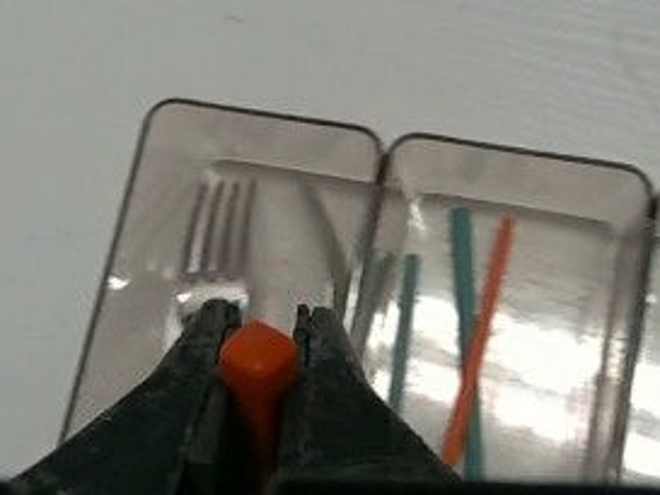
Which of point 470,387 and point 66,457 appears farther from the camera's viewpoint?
point 470,387

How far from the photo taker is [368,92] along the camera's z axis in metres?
0.35

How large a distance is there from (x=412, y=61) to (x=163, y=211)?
0.11 metres

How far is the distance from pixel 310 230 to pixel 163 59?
0.310 ft

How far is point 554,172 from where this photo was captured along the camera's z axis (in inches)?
11.41

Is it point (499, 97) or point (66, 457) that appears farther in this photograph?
point (499, 97)

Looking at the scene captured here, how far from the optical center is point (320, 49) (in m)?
0.36

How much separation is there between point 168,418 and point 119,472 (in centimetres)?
1.4

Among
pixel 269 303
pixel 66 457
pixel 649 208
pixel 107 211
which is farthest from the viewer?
pixel 107 211

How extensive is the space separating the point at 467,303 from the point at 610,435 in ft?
0.21

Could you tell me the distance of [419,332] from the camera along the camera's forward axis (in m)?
0.33

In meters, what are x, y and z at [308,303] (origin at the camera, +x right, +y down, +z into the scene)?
(-0.008, 0.020, 0.340)

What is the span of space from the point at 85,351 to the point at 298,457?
27.6cm

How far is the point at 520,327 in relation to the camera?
0.33 m

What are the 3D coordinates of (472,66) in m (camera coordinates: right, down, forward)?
(0.053, -0.067, 0.351)

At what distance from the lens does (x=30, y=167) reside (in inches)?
14.70

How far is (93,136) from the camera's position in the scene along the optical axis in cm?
37.2

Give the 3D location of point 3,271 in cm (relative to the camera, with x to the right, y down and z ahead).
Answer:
(-12.7, 0.9, 36.5)

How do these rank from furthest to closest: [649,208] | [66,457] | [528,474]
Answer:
[528,474], [649,208], [66,457]

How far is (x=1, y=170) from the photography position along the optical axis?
0.38m

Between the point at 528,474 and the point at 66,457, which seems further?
the point at 528,474

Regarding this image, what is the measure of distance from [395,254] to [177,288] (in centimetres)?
7.9

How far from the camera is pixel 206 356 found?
0.382 feet
